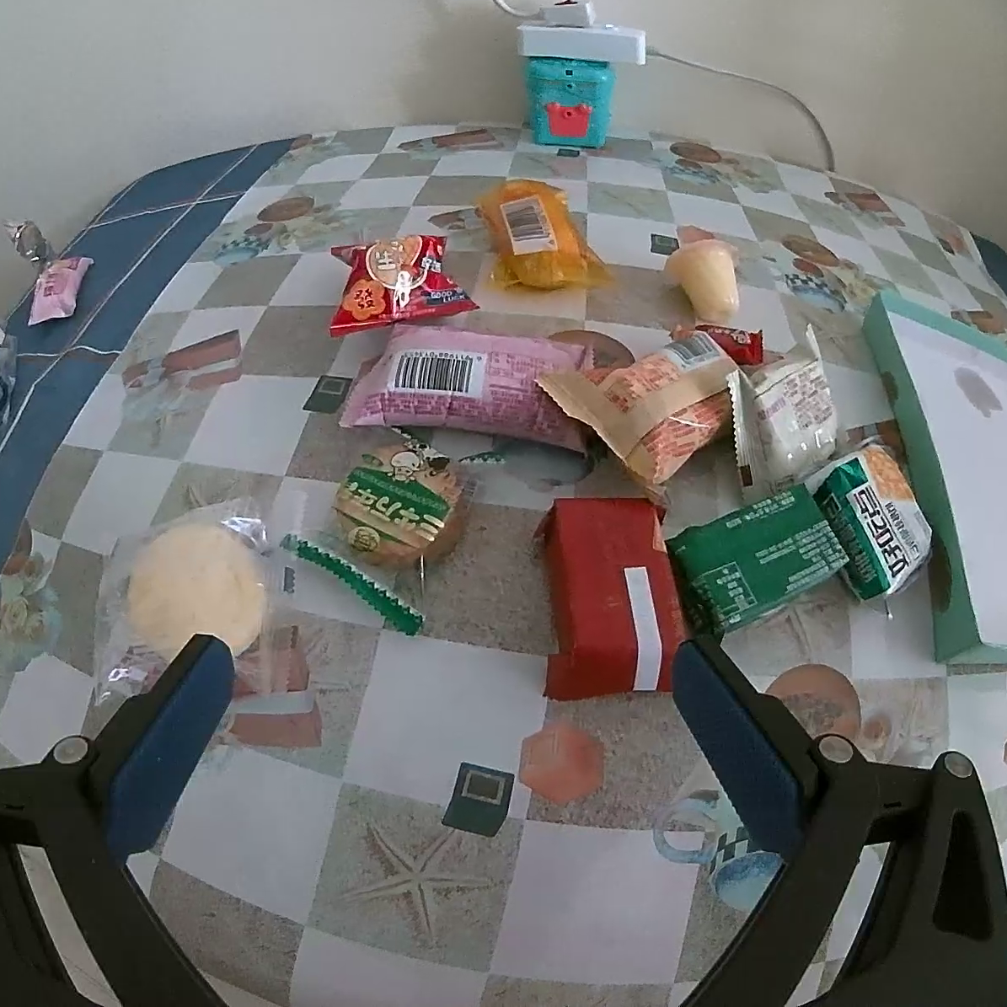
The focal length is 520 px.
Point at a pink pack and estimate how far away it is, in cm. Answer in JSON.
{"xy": [450, 377], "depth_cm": 21.0}
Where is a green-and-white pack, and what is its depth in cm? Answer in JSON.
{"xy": [866, 499], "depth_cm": 16.7}
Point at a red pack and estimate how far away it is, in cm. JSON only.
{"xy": [609, 571], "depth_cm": 16.9}
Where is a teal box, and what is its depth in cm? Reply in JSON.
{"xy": [567, 92], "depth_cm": 34.8}
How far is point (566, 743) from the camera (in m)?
0.16
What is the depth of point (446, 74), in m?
0.41
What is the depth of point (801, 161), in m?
0.38
